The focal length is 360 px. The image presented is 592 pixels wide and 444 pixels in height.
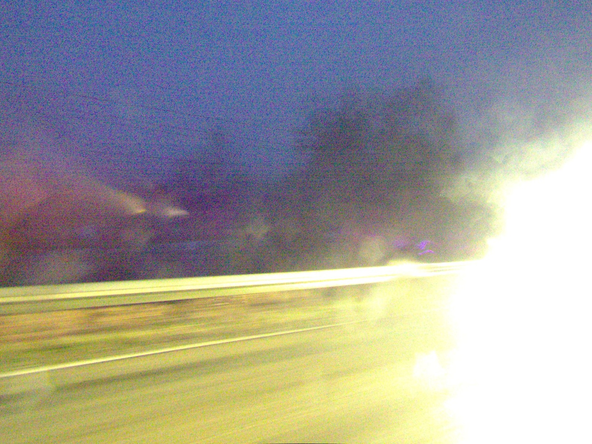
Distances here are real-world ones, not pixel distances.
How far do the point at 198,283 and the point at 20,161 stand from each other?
18.6 m

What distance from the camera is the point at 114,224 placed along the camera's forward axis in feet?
75.1

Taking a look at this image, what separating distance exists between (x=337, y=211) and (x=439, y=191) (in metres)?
14.1

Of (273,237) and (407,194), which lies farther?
(407,194)

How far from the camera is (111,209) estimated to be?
2221 centimetres

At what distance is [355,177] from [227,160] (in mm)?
11975

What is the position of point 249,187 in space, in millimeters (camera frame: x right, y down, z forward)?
(-3093, -2275, 24713)

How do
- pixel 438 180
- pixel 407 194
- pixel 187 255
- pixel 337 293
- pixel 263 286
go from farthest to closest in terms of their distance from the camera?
pixel 407 194 > pixel 438 180 > pixel 187 255 > pixel 337 293 > pixel 263 286

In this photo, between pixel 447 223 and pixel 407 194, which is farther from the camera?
pixel 407 194

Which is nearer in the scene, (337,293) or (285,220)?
(337,293)

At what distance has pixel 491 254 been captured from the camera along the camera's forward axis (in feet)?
31.1

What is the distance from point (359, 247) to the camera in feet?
98.7

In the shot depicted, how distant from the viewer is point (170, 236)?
84.2ft

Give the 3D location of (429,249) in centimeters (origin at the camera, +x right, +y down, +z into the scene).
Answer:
(1421, 279, 3839)

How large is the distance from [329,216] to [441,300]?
22.5 m

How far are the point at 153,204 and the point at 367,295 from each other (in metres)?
22.3

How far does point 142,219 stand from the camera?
83.8ft

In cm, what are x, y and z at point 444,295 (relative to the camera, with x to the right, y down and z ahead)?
(309, 147, 744)

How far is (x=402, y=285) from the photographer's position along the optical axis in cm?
840

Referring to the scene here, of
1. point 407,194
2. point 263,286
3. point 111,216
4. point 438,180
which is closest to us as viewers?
point 263,286

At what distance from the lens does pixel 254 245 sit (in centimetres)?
2407

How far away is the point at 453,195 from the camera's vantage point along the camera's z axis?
1283 inches

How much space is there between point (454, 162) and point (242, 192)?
19.0 meters
